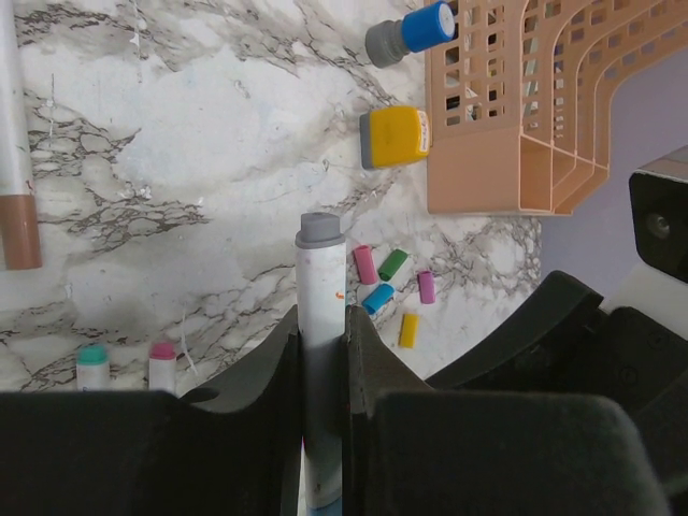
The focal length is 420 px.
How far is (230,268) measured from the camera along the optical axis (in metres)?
0.25

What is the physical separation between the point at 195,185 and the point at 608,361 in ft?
0.69

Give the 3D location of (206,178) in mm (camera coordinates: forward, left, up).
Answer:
(238, 80, 48)

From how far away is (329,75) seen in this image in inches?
12.04

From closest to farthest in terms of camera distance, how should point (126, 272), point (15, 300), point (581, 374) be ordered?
point (581, 374), point (15, 300), point (126, 272)

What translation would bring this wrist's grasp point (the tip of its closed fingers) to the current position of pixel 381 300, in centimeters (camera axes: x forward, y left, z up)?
(19.4, -3.4, -1.1)

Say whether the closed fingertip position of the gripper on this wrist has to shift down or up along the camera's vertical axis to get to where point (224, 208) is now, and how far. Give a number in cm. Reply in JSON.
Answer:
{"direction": "up", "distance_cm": 5.1}

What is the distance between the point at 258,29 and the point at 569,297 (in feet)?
0.77

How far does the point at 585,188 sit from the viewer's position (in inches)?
22.63

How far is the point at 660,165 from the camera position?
14.3 cm

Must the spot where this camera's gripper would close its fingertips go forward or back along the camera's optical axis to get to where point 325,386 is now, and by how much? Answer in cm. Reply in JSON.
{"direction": "back", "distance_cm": 3.7}

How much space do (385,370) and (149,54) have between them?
0.687ft

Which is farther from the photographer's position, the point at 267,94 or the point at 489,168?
the point at 489,168

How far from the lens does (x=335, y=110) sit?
31.2cm

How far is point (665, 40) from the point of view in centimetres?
51.4

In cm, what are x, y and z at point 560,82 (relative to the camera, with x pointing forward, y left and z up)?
(46.3, -23.6, 20.1)

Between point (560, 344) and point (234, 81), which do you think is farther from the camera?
point (234, 81)

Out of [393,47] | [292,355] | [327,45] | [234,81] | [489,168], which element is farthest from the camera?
[489,168]

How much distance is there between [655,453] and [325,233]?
4.03 inches

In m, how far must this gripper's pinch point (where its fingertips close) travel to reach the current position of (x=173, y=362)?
0.11

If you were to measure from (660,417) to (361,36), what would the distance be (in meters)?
0.32

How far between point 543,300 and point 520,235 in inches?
17.98

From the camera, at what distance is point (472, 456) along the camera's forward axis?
3.1cm

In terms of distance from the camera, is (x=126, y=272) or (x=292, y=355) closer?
(x=292, y=355)

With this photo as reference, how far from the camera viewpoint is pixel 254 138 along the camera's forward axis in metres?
0.26

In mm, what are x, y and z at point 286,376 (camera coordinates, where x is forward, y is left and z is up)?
(88, 13, -24)

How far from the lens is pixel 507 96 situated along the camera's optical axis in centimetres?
34.8
